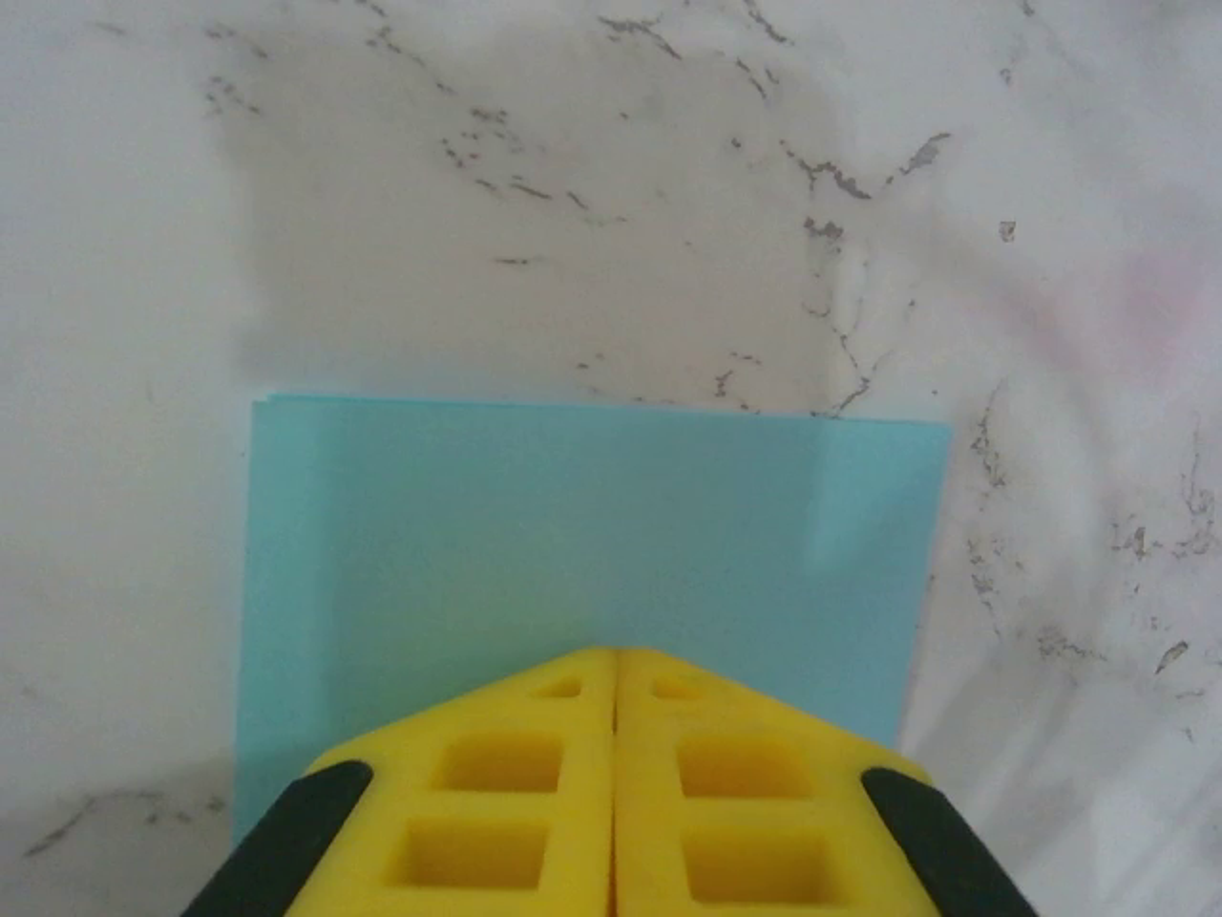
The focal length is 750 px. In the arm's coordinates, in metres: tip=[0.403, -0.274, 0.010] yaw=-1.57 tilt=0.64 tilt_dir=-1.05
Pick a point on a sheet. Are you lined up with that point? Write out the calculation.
Sheet: pixel (573, 535)
Spot straight below the gripper: (616, 688)
Error right in the image ≈ -0.007 m
Error up in the image ≈ 0.023 m
Image right, in the arm's axes = (cos(yaw), sin(yaw)) = (cos(-1.57), sin(-1.57)) = (0.001, -1.000)
Image up, in the arm's axes = (-sin(yaw), cos(yaw)) = (1.000, 0.001)
Move = error right × image right + error up × image up = -0.007 × (0.001, -1.000) + 0.023 × (1.000, 0.001) = (0.023, 0.007) m
Goal = tip + move = (0.403, -0.274) + (0.023, 0.007) = (0.426, -0.267) m
Length of the move = √(0.023² + 0.007²) = 0.024 m
Lined up (within 0.02 m)? 0.024 ≥ 0.02, so no
